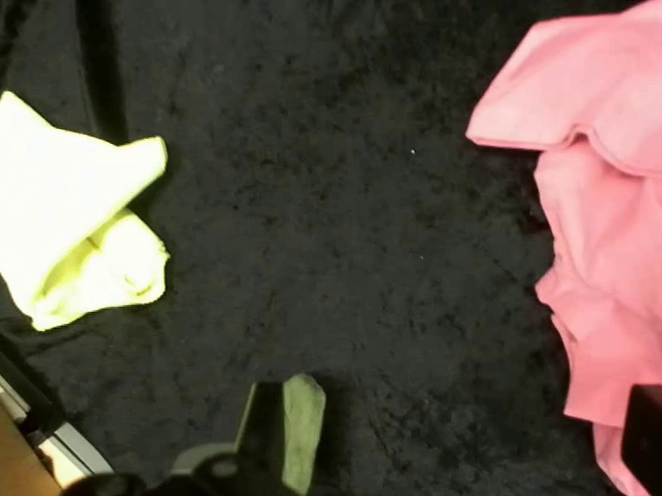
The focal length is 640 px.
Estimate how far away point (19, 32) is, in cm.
45.3
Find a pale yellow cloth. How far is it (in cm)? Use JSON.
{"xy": [44, 181], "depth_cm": 43.2}
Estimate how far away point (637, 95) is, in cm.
33.0
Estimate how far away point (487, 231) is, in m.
0.398
